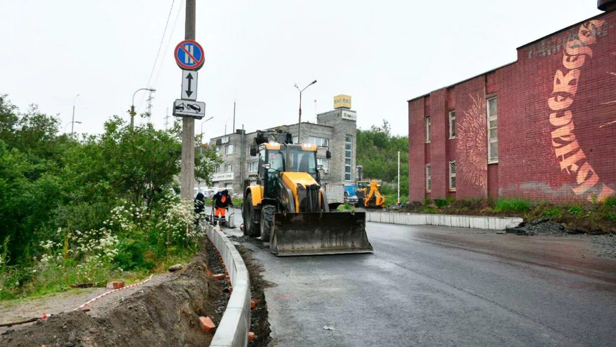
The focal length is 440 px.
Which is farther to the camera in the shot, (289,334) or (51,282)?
(51,282)

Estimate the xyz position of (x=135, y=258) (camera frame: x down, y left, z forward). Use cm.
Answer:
(162, 327, 841)

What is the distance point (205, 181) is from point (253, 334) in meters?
11.6

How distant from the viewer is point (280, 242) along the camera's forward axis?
1063 centimetres

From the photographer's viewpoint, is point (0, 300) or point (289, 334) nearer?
point (289, 334)

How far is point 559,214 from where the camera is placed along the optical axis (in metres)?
17.6

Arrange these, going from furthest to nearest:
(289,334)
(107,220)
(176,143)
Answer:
1. (176,143)
2. (107,220)
3. (289,334)

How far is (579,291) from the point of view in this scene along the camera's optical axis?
6352mm

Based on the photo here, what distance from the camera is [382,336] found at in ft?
15.4

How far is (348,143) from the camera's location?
204ft

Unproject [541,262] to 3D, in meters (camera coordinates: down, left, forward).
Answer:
(1.83, -4.82, 9.13)

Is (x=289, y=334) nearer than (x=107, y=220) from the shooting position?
Yes

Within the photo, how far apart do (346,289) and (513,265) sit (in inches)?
152

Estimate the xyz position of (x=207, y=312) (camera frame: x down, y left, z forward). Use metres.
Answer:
(1.76, 1.28, 5.62)

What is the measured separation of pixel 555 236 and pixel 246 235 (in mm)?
10658

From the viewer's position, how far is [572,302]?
18.9ft

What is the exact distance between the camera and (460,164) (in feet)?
83.6

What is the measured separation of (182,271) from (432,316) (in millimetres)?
3793

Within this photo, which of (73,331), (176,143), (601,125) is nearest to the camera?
(73,331)

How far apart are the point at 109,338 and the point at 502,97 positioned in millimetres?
22555

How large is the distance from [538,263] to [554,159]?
12.0 metres

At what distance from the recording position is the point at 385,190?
6047 cm

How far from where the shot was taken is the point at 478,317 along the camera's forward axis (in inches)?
206
